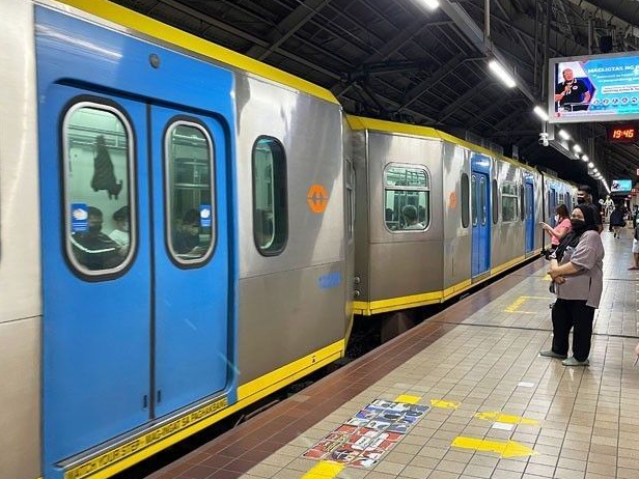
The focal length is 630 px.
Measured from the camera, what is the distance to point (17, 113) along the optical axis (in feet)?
9.47

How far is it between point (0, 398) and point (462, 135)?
1702 centimetres

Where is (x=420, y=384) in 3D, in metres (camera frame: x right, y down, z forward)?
(0.95, 1.36, 5.81)

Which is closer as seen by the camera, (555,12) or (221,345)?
(221,345)

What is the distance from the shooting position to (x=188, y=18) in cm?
926

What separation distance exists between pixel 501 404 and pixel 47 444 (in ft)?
11.8

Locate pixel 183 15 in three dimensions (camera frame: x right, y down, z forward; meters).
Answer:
(-1.94, -3.20, 9.12)

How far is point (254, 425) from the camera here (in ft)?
15.7

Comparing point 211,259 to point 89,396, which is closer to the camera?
point 89,396

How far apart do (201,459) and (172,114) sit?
2238mm

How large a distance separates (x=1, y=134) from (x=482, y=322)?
7.18 meters

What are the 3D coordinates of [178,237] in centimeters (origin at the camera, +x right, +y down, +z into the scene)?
(-86, -1, 392)

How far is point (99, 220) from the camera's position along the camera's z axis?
337cm

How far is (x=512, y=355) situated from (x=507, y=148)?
78.5 feet

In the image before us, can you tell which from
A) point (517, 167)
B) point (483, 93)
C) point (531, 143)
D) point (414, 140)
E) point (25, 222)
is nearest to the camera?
point (25, 222)

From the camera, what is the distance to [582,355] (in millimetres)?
6412

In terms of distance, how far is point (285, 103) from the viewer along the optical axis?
5.08 metres

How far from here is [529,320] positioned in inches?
349

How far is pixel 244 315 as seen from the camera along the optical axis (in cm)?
456

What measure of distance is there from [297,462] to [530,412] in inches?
81.5

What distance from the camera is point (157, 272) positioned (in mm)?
3733

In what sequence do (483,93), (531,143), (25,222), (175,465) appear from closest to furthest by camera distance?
(25,222), (175,465), (483,93), (531,143)

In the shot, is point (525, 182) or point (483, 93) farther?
point (483, 93)
